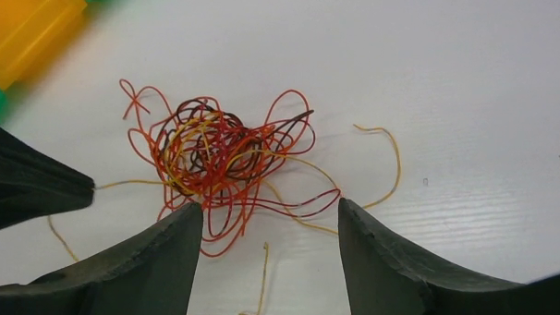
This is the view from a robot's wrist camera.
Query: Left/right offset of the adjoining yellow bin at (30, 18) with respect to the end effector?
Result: left: 236mm
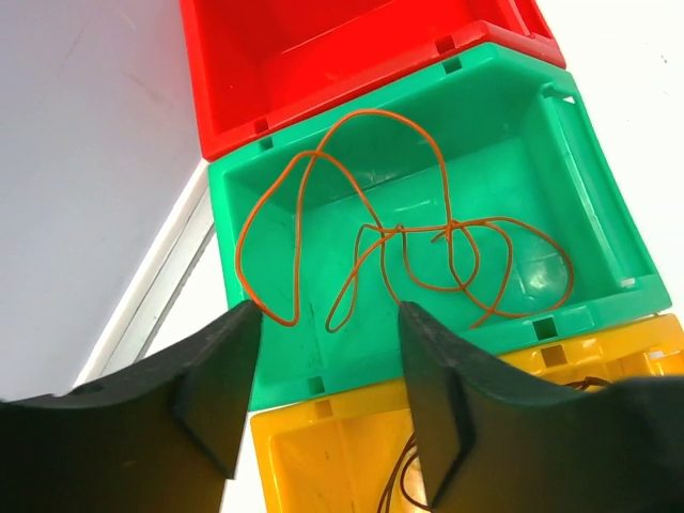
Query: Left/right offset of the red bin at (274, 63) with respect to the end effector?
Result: left: 43mm
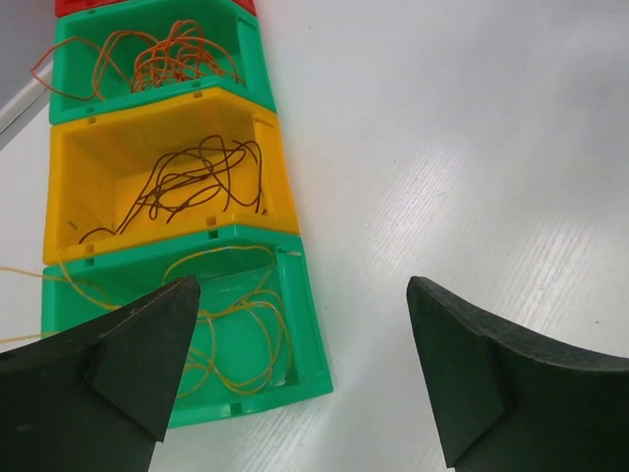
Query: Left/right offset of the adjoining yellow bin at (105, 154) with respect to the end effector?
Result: left: 178mm
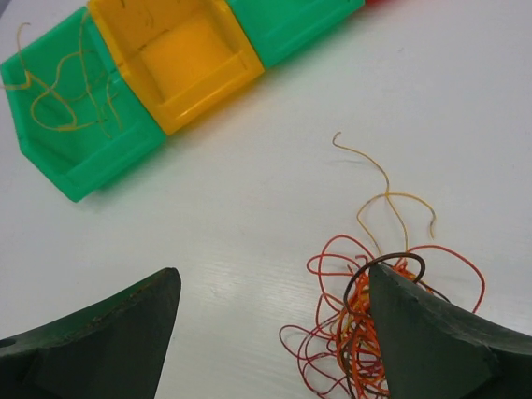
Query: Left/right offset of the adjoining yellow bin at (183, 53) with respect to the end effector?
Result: left: 117mm
